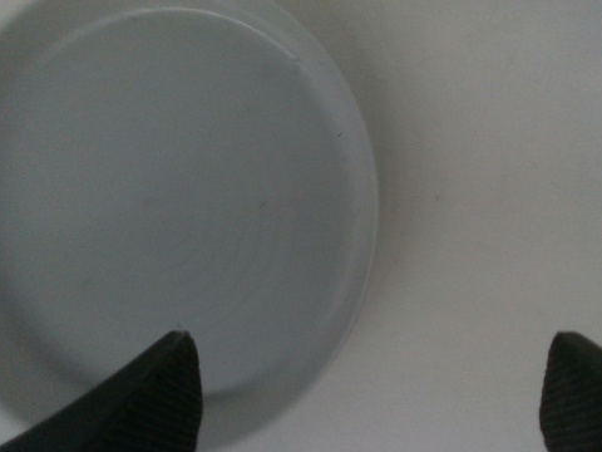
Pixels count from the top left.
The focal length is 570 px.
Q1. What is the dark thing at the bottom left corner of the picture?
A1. It is one of the gripper's black, ridged fingers.

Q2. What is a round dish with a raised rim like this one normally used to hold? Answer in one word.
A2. Food

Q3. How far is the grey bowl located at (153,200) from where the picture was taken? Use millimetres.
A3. 237

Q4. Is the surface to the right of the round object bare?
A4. Yes, it's bare.

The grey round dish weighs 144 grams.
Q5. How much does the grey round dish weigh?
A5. 144 grams

